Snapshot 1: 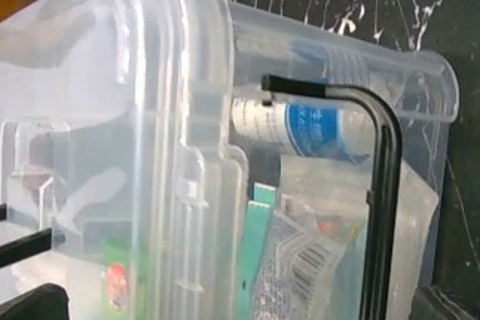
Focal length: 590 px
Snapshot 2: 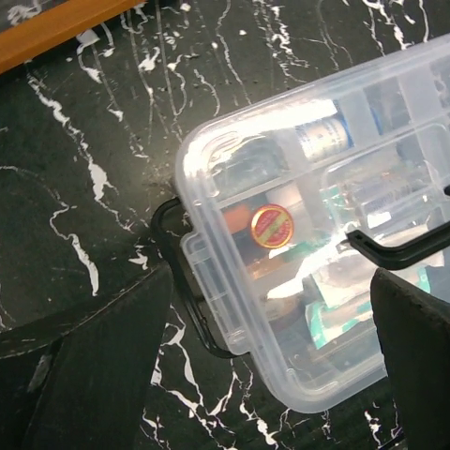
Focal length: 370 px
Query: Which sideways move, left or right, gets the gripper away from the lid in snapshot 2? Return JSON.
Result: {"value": "left"}
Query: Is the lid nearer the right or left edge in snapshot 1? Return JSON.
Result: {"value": "left"}
